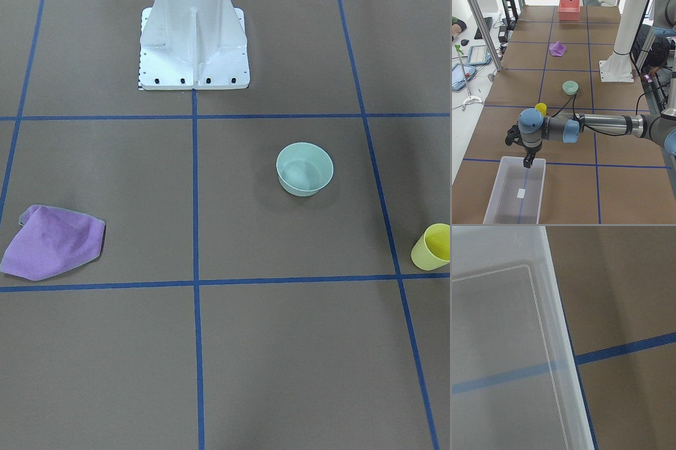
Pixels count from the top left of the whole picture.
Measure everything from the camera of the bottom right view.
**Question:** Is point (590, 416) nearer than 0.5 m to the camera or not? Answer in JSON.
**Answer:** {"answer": true}

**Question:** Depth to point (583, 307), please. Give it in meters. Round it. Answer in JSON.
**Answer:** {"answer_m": 0.40}

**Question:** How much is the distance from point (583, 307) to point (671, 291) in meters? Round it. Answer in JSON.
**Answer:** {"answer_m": 0.09}

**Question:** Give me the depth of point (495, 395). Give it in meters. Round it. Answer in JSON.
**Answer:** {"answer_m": 0.39}

